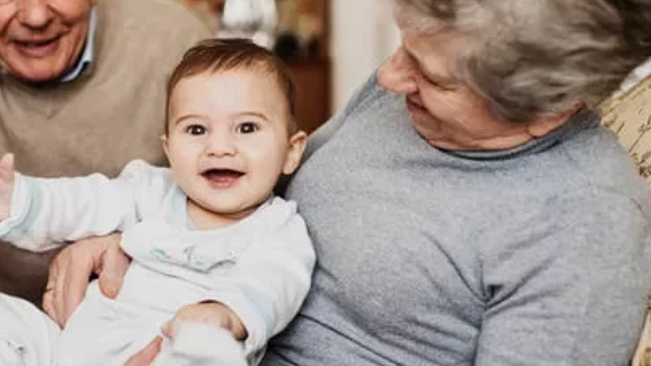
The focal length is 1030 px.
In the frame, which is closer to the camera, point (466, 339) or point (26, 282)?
point (466, 339)

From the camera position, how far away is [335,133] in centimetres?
147

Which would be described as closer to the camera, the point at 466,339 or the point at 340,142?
the point at 466,339

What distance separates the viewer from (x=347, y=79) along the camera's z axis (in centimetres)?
374

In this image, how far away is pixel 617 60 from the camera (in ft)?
3.65

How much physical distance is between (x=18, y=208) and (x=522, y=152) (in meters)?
0.64

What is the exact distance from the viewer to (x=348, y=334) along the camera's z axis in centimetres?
125

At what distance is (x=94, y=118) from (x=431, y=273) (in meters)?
0.87

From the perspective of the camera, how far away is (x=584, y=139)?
1198mm

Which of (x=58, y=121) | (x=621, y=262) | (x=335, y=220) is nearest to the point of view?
(x=621, y=262)

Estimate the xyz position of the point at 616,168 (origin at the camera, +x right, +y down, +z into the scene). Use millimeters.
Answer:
(311, -15, 1159)

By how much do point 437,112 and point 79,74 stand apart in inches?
34.1

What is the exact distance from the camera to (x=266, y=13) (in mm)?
4218

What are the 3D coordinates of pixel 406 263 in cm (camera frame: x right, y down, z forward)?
(9, 9, 118)

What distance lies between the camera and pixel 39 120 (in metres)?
1.79

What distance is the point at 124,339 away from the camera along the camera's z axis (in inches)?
48.5

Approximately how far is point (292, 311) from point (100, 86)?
2.60 feet

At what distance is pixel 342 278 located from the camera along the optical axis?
1.24 m

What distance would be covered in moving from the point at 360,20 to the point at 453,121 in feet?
8.02

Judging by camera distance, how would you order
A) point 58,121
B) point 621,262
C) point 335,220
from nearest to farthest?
1. point 621,262
2. point 335,220
3. point 58,121

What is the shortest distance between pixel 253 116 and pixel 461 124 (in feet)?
0.94

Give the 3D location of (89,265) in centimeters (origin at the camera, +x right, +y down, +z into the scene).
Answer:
(-32, 11, 136)

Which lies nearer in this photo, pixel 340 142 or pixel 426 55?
pixel 426 55
